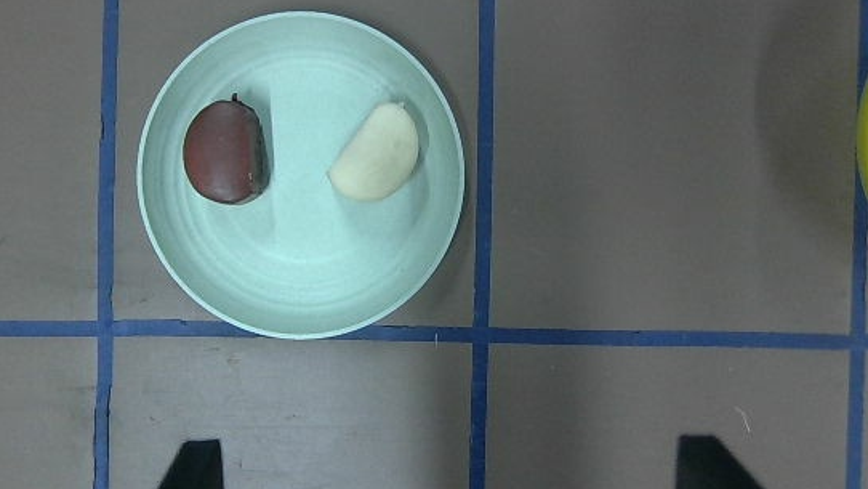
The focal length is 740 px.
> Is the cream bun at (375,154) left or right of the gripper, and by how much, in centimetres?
The horizontal offset in the image from the tool tip to the cream bun at (375,154) is 2 centimetres to the left.
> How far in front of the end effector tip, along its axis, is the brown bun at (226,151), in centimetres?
The approach depth from the fingertips to the brown bun at (226,151) is about 28 centimetres.
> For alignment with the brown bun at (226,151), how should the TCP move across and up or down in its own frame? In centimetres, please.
The sideways and vertical offset from the gripper's axis to the brown bun at (226,151) is 11 centimetres to the left and 5 centimetres up.
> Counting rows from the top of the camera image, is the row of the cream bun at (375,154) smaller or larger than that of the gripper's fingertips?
The row number is smaller for the cream bun at (375,154).
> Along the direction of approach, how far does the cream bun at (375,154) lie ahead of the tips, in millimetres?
For the fingertips to be even with the cream bun at (375,154), the arm must advance 286 millimetres.
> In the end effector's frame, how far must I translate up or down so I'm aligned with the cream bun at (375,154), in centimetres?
The gripper's vertical error to the cream bun at (375,154), expressed in its own frame, is 5 centimetres up.
